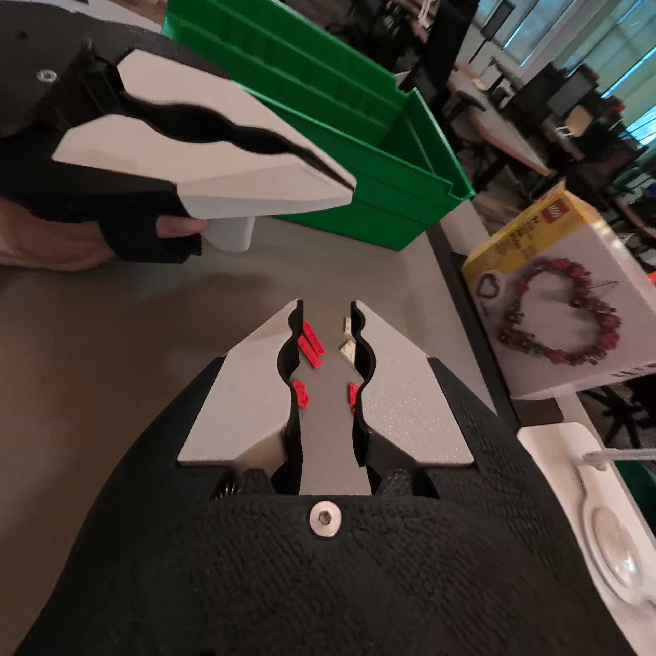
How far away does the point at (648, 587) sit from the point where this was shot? 26.4 cm.
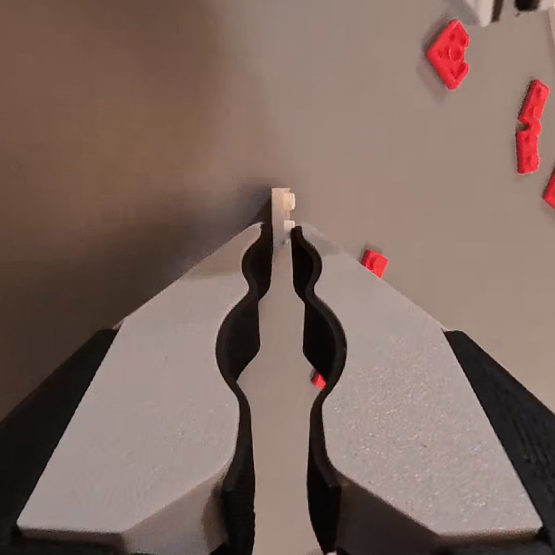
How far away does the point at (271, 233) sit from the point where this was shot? 14.4 cm.
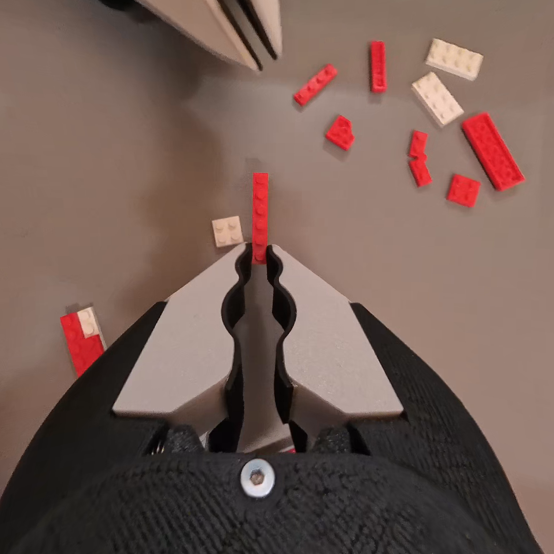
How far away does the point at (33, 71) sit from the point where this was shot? 17.3 cm.
